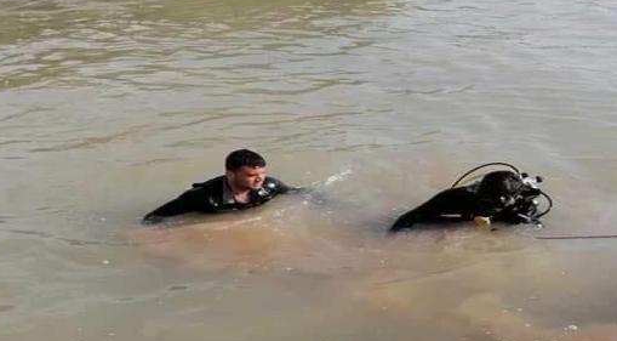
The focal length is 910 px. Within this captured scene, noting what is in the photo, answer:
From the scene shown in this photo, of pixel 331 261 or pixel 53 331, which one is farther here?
pixel 331 261

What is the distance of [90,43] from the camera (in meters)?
14.1

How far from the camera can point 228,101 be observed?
1017cm

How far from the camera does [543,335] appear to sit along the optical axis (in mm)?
4766

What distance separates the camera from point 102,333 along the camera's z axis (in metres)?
4.99

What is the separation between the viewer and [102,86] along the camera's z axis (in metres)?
11.0

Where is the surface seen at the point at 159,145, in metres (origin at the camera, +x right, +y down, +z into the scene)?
(-1.40, -0.24, 8.62)

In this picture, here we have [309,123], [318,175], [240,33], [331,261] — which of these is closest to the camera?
[331,261]

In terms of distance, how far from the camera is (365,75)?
37.6ft

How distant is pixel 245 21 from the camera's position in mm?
16143

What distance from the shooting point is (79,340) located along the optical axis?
4.92 meters

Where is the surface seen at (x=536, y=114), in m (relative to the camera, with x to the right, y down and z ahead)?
(2.35, -0.57, 9.32)

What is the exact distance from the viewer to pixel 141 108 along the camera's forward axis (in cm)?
993

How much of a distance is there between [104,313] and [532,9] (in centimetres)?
1352

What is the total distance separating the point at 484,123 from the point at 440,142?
839mm

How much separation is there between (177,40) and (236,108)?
480cm

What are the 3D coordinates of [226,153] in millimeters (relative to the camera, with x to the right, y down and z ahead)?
(-755, -156, 8388)

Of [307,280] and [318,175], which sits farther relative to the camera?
[318,175]

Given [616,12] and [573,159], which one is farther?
[616,12]

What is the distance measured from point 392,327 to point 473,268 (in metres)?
1.00

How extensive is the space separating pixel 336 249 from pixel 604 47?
27.0 feet

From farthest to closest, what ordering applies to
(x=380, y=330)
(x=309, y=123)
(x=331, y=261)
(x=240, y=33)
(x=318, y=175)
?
(x=240, y=33) → (x=309, y=123) → (x=318, y=175) → (x=331, y=261) → (x=380, y=330)

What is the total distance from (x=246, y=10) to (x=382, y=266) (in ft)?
40.7
